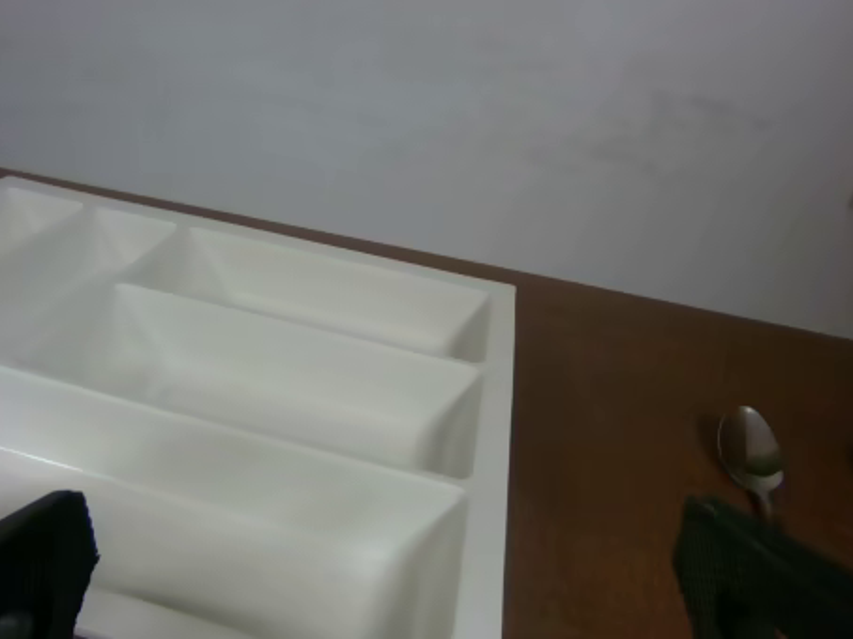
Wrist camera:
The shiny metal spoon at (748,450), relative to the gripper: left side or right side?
Right
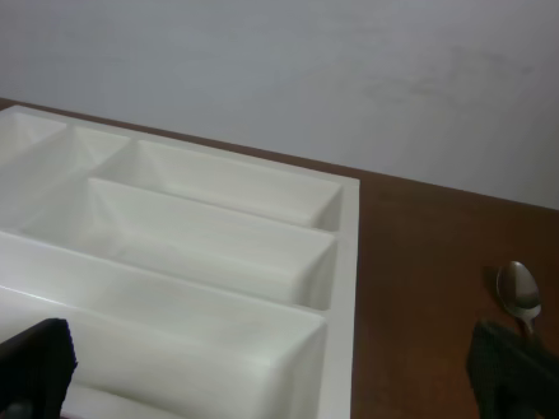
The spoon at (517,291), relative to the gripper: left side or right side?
Right
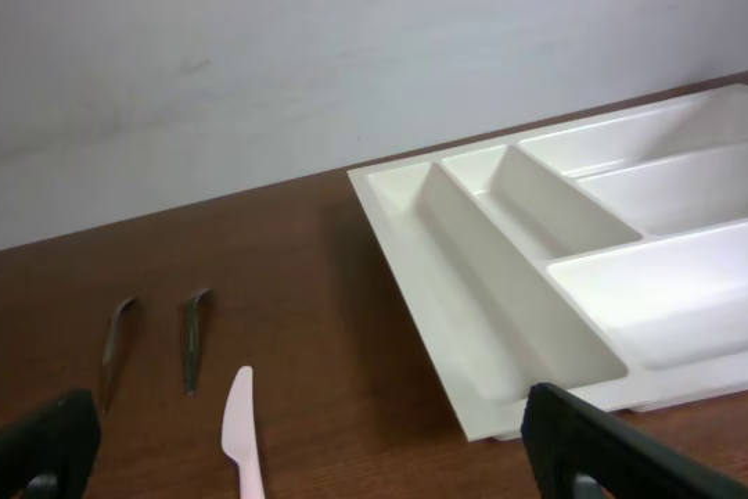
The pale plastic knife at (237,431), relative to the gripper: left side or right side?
Left
